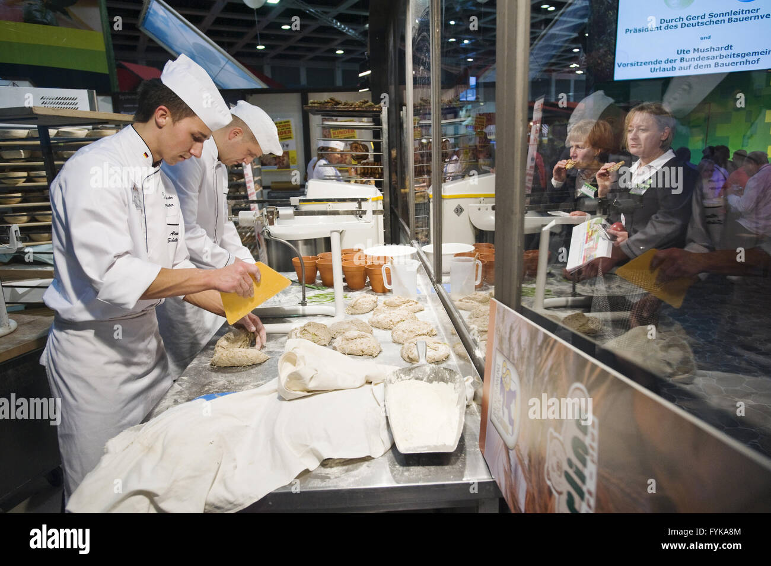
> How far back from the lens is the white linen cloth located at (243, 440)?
about 1.11 meters
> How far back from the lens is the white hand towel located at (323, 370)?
about 1.24 meters
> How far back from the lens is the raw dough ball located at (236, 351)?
about 1.53 meters
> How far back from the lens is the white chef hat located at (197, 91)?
about 1.48 meters
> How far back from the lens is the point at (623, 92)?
about 1.44 meters
